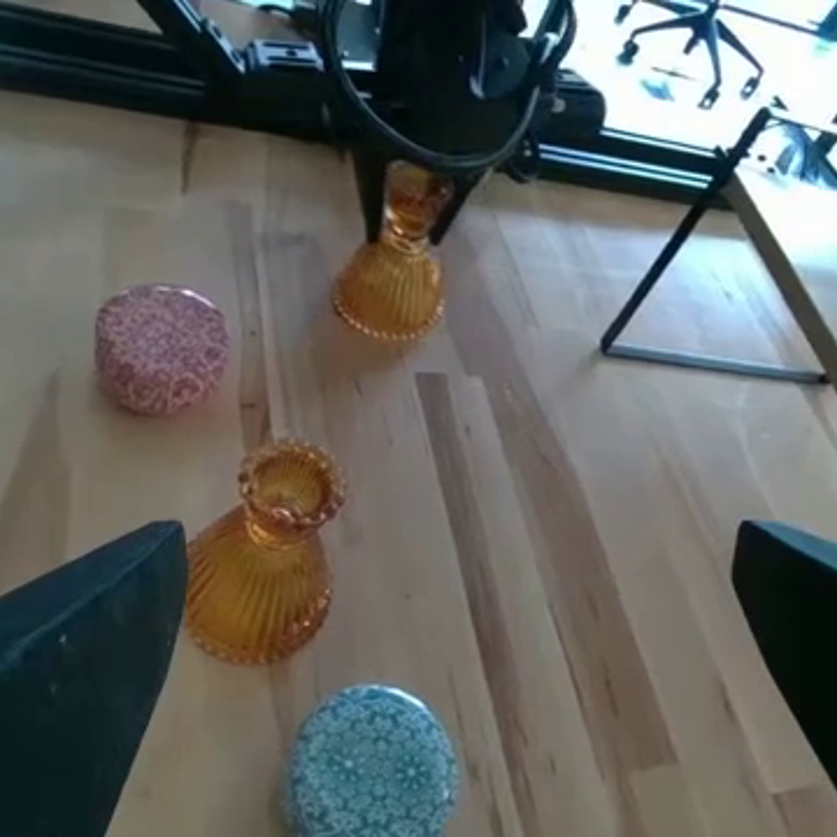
<question>If only the left half of the picture were kept, would the mauve patterned round holder at column 161, row 326 be cropped out?
(A) no
(B) yes</question>
<answer>A</answer>
<question>Sorting the image centre and the amber flask-shaped holder at column 259, row 568 by x descending, which comes first, the centre or the object?
(A) the centre
(B) the object</question>
<answer>A</answer>
<question>Would rotating the camera to the right push the mauve patterned round holder at column 161, row 326 further from the centre of view?
(A) no
(B) yes</question>
<answer>B</answer>
